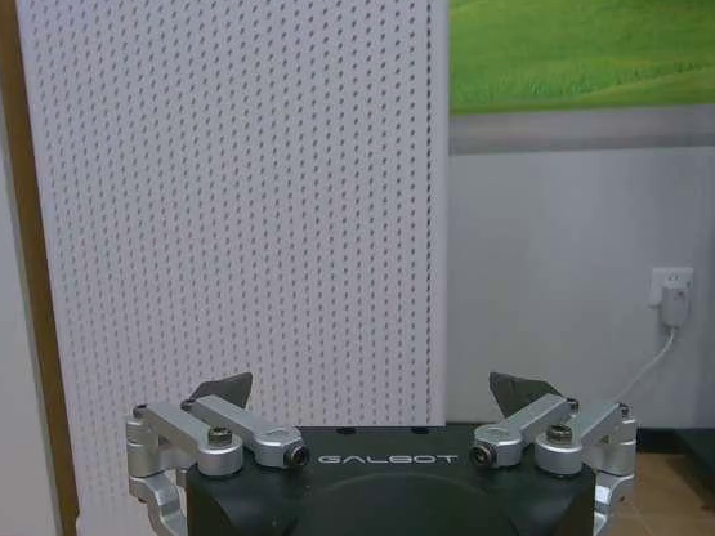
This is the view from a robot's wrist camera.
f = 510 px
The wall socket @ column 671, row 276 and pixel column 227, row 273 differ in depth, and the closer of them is pixel column 227, row 273.
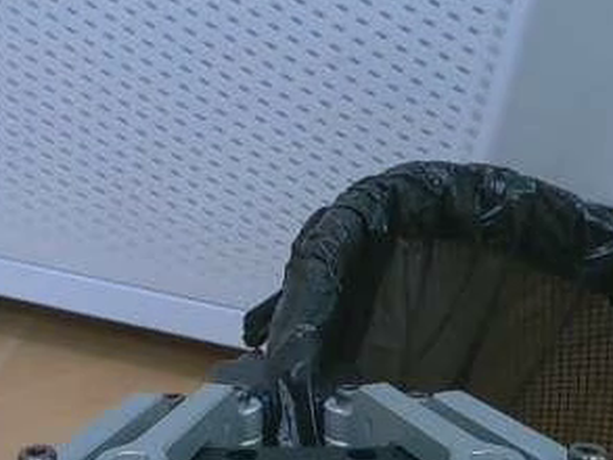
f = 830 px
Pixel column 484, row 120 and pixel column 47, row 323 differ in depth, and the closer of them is pixel column 484, row 120.
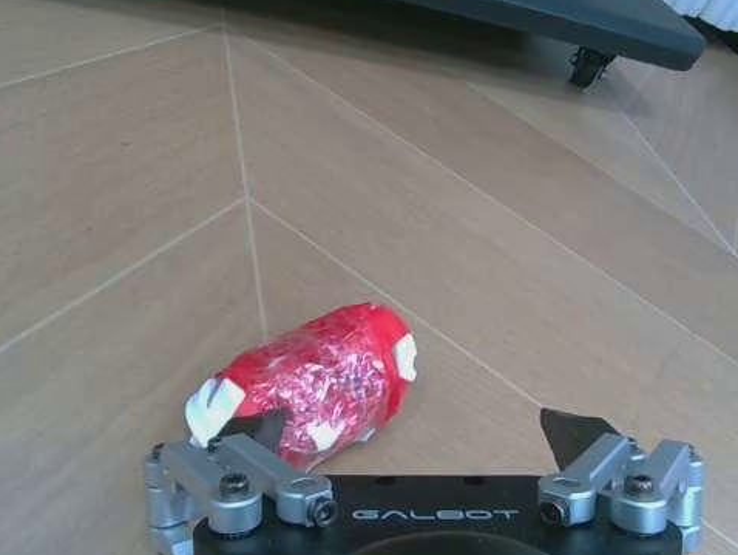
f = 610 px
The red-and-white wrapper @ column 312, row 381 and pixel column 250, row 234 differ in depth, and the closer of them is the red-and-white wrapper @ column 312, row 381.
